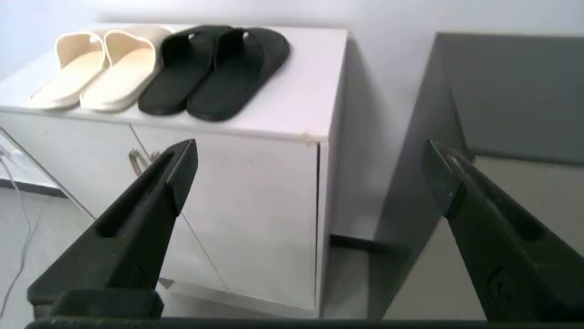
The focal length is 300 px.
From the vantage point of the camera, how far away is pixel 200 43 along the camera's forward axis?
49.4cm

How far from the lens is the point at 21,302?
3.298 feet

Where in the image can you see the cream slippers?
[96, 53]

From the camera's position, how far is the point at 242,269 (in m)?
0.75

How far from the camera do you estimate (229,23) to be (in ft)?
1.92

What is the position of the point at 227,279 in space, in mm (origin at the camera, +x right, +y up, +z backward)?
(-173, -317, -825)

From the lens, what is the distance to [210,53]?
1.556ft

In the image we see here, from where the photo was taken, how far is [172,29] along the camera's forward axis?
22.10 inches

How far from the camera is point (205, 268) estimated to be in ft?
2.62

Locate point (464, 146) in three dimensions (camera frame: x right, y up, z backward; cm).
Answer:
(19.7, 2.0, -33.8)

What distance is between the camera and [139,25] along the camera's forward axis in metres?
0.55

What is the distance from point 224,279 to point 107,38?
0.64 m
